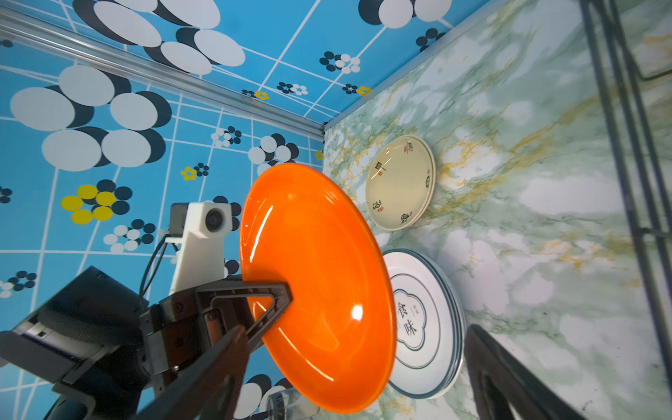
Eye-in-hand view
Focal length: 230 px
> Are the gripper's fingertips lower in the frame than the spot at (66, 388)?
No.
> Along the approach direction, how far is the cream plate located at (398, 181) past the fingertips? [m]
0.318 m more.
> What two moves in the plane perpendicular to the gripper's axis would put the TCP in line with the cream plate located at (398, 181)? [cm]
It's 8.1 cm to the right and 5.8 cm down in the gripper's frame.
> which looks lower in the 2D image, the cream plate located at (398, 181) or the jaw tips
In the 2D image, the jaw tips appear lower than the cream plate located at (398, 181).
